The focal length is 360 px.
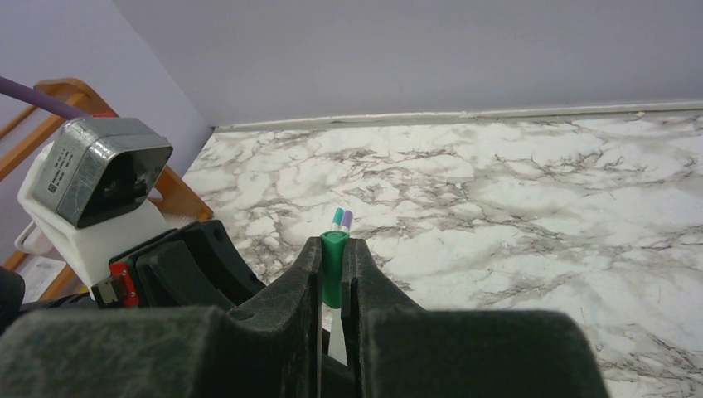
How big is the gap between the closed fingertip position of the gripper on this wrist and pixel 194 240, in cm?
8.5

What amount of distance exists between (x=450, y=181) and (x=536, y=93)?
221mm

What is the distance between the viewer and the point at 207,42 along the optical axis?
0.703 metres

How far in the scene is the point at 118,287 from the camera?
0.149 metres

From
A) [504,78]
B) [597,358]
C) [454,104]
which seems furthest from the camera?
[454,104]

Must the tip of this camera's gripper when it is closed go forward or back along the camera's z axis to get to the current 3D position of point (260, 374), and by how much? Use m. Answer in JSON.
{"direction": "back", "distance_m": 0.106}

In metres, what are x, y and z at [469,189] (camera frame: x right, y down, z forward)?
(0.177, -0.018, 0.551)

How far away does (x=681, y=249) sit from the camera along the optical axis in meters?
0.414

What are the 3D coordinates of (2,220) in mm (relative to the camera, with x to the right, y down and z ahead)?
(-542, 30, 547)

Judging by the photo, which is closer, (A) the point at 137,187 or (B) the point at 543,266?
(A) the point at 137,187

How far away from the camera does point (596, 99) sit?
23.03 inches

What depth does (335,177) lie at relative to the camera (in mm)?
653

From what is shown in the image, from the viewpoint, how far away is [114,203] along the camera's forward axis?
0.516ft

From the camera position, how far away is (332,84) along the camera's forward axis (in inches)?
27.90

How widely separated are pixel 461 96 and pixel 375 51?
17.5cm

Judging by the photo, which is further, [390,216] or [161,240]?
[390,216]

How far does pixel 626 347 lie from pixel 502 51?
0.437 m

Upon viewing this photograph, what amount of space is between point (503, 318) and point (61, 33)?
2.719 ft

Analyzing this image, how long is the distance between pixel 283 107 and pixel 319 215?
0.316 m

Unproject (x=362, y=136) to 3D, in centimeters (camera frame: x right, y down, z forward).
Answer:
(1.7, -12.6, 70.0)

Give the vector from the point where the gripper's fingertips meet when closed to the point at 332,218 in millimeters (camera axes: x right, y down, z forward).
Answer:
(-30, 10, 445)

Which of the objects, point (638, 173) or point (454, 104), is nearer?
point (638, 173)

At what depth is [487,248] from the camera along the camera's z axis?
1.589ft

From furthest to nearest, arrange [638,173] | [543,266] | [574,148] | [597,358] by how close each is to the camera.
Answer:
[574,148] → [638,173] → [543,266] → [597,358]

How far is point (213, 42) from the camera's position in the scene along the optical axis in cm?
69.9

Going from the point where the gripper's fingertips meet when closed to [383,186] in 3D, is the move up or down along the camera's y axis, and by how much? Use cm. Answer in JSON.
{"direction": "up", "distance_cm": 4.3}

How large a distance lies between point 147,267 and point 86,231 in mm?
30
